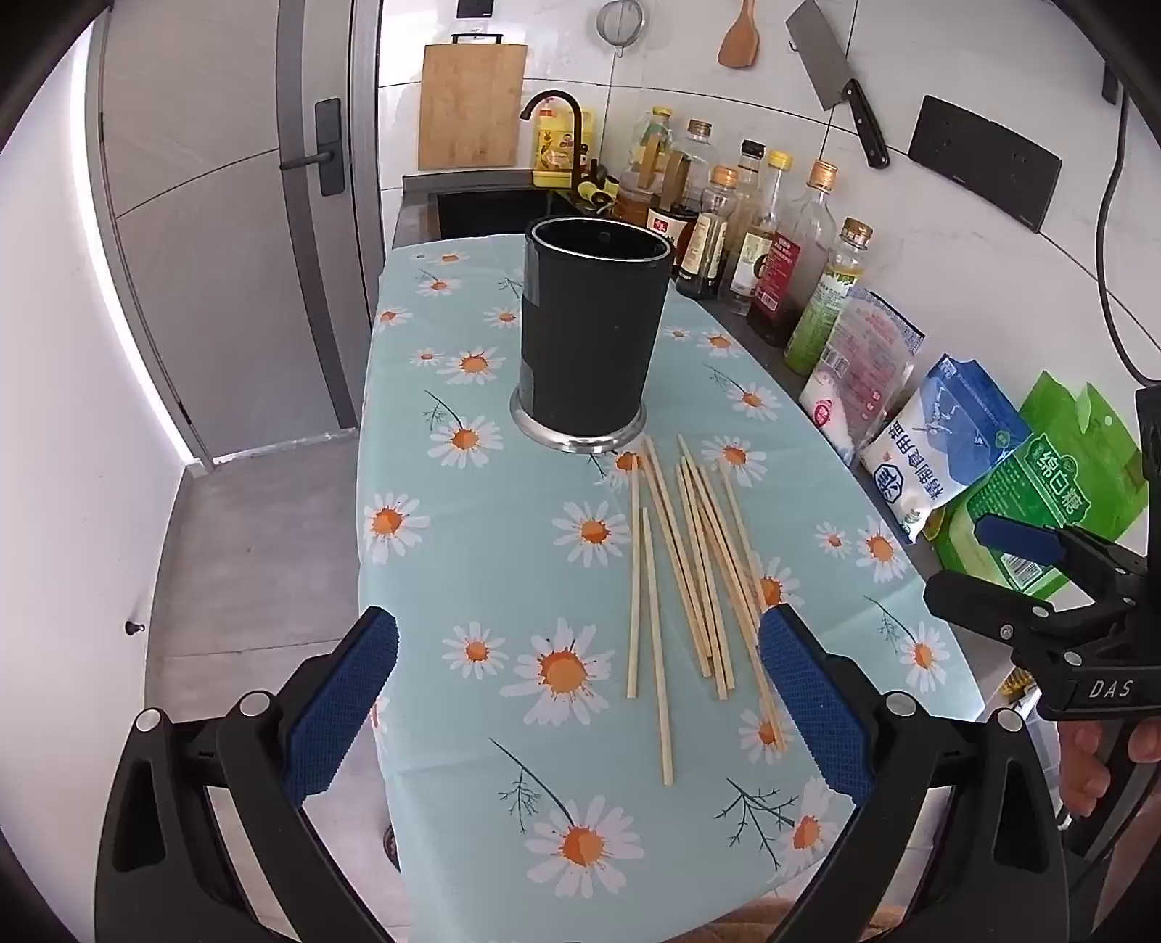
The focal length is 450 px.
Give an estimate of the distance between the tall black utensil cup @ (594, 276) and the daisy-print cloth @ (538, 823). The direct distance between the tall black utensil cup @ (594, 276) and the daisy-print cloth @ (538, 823) works out to 0.317 metres.
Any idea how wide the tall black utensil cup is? The tall black utensil cup measures 0.098 metres across.
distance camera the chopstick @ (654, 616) Measured from the camera, the chopstick @ (654, 616) is 0.274 metres away.
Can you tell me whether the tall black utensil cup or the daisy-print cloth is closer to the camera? Between the tall black utensil cup and the daisy-print cloth, the one closer to the camera is the daisy-print cloth.
